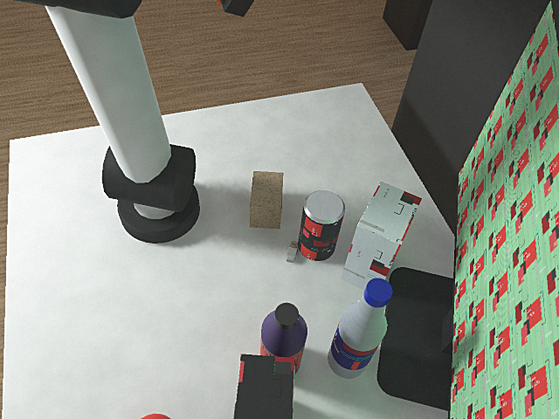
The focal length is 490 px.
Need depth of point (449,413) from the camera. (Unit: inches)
Around 24.2 in.
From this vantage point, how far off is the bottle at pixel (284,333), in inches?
Around 24.1 in.
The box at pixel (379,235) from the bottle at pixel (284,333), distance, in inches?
Around 7.7 in.
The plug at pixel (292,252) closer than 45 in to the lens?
Yes.
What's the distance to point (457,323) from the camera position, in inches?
Around 26.2 in.
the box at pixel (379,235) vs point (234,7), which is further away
Point (234,7).
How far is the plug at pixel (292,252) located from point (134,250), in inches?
Around 10.7 in.
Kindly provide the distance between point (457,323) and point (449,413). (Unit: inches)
Around 4.6 in.
